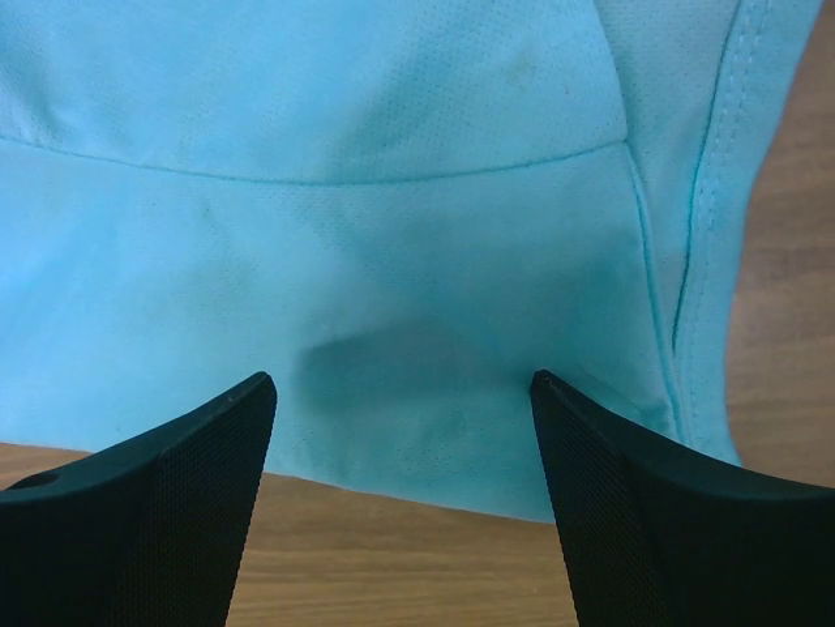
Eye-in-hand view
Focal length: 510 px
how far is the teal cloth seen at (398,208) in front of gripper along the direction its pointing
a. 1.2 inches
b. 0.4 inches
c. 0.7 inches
a
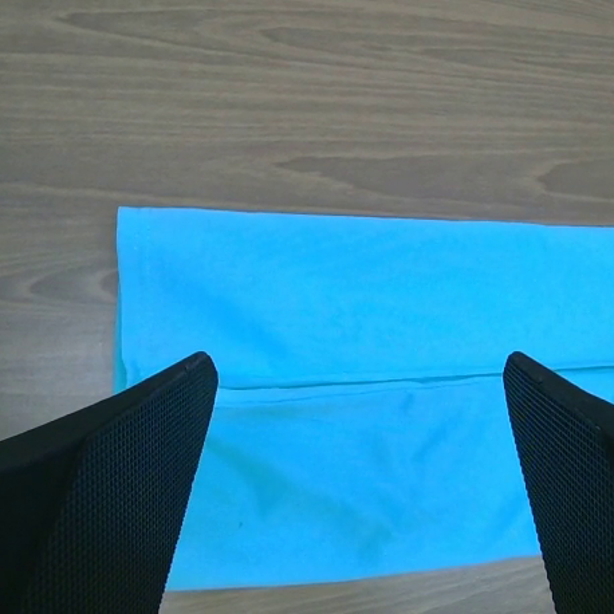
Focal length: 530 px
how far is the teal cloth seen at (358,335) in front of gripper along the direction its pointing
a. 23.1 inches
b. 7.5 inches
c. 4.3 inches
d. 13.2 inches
c
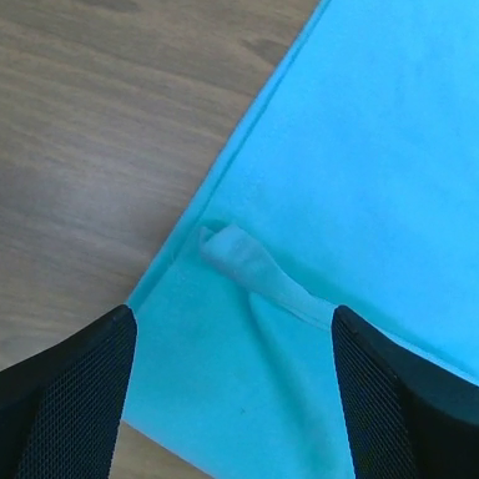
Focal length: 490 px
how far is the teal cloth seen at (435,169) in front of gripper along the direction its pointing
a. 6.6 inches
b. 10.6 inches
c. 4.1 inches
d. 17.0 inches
c
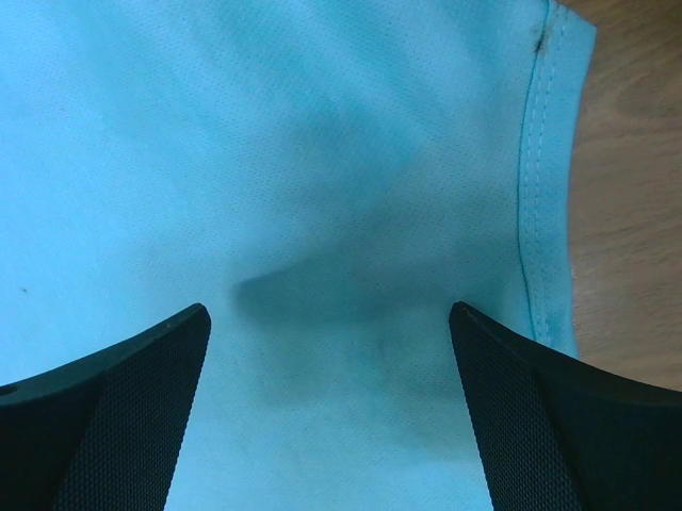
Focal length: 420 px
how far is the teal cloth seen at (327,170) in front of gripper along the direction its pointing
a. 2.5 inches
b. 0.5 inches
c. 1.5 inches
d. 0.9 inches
c
